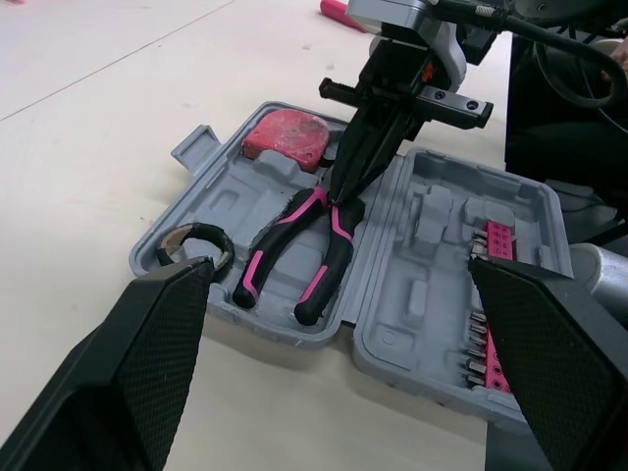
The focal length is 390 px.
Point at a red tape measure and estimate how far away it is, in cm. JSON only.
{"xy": [287, 133], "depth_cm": 30.5}
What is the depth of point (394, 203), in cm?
26.8
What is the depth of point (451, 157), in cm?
30.7
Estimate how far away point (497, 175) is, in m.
0.30
